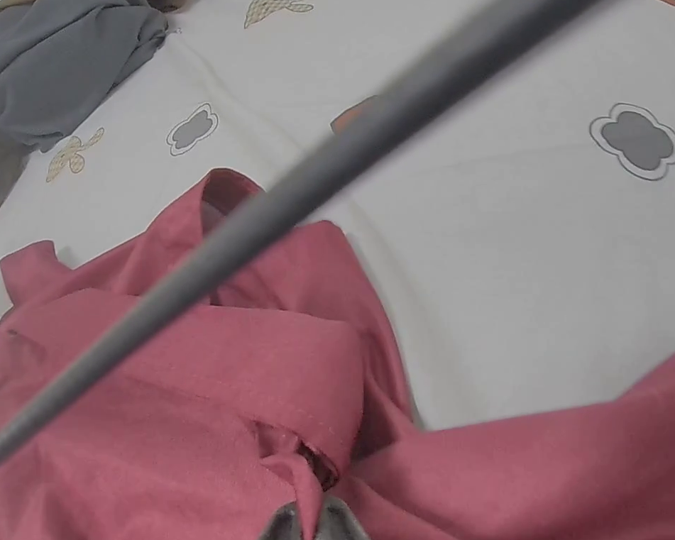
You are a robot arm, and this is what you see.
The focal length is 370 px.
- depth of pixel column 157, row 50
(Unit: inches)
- I'd estimate 14.6 inches.
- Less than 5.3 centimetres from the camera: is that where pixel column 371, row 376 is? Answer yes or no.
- no
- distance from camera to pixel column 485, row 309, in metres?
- I'd say 0.133 metres.
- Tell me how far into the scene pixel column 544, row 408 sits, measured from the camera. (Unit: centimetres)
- About 11.0 centimetres.
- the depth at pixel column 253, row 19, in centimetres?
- Pixel column 253, row 19 sits about 31.9 centimetres away.
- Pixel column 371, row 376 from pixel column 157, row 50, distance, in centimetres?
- approx 44.5 centimetres
